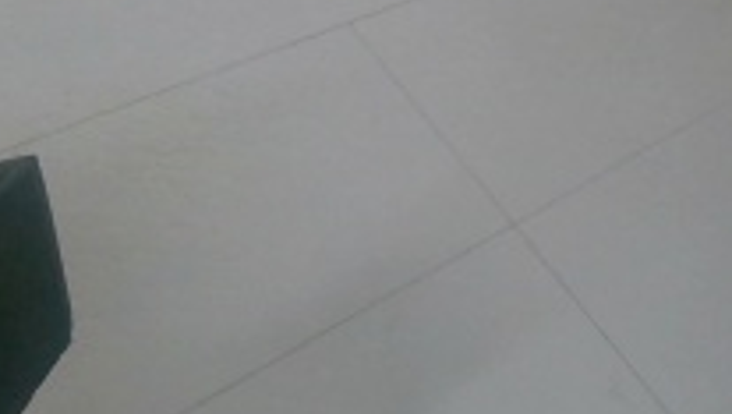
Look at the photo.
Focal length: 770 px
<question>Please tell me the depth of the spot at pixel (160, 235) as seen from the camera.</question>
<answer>That's 0.216 m.</answer>
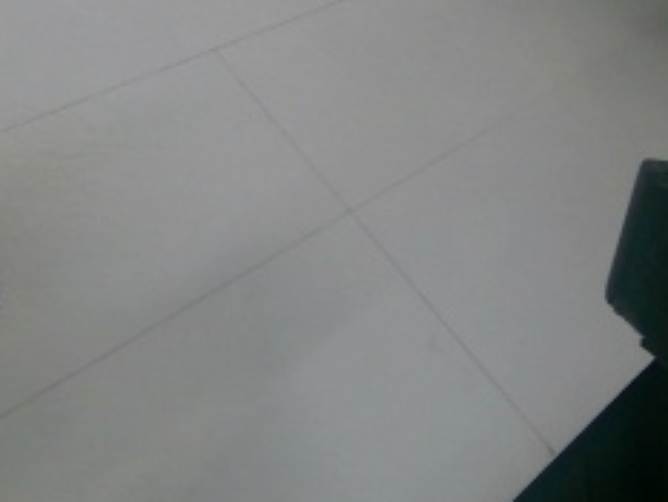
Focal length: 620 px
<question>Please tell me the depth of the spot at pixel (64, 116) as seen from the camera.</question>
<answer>That's 0.224 m.</answer>
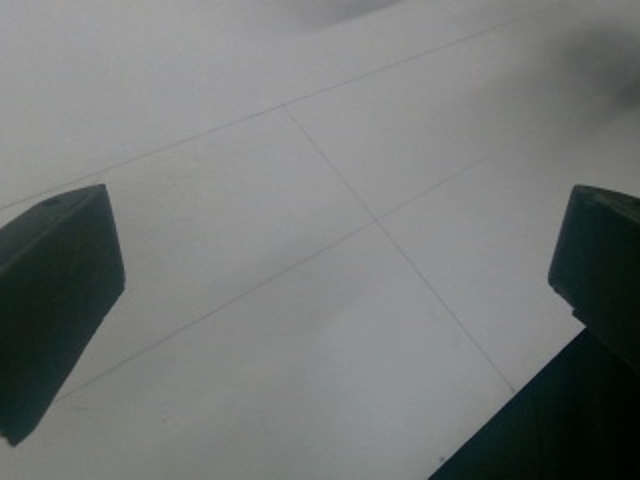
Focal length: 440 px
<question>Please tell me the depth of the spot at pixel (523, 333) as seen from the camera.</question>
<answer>That's 0.224 m.</answer>
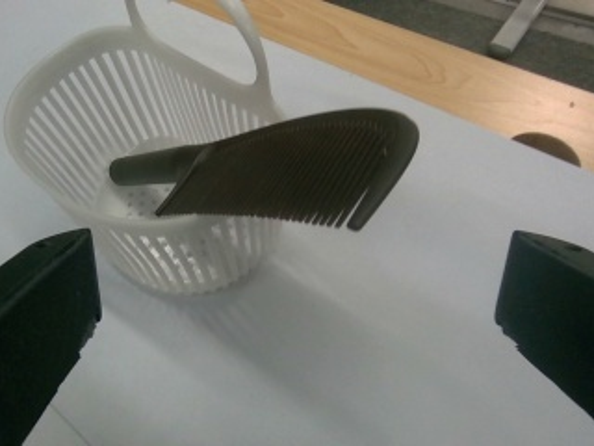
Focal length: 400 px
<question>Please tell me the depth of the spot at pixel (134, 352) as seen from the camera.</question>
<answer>That's 0.214 m.</answer>
